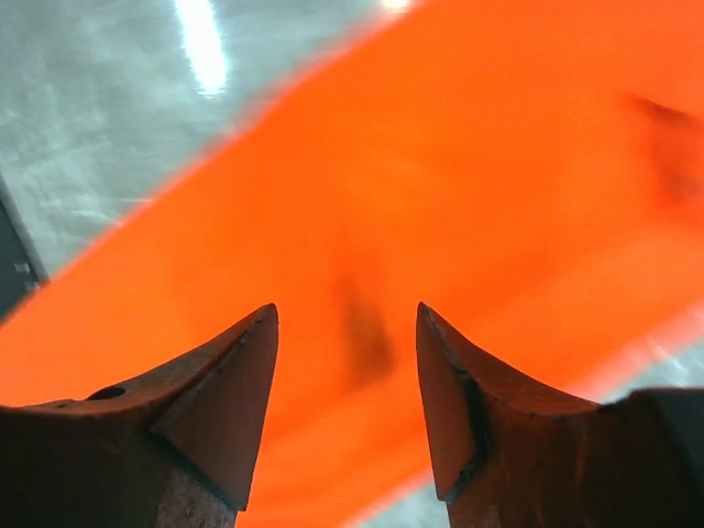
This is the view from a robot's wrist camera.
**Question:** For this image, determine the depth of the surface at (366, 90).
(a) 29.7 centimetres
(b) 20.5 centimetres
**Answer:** b

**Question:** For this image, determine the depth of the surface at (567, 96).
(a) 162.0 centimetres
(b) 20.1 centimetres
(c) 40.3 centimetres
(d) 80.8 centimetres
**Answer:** b

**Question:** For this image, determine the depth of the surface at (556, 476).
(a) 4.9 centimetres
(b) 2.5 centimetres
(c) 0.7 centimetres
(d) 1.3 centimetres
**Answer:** a

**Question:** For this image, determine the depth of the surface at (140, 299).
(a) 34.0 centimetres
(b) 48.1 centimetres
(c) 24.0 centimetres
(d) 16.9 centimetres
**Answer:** c

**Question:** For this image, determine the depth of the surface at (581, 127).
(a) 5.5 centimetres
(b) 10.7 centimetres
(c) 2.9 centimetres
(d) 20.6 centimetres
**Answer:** d

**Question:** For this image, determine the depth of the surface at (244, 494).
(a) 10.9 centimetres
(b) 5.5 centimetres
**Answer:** a

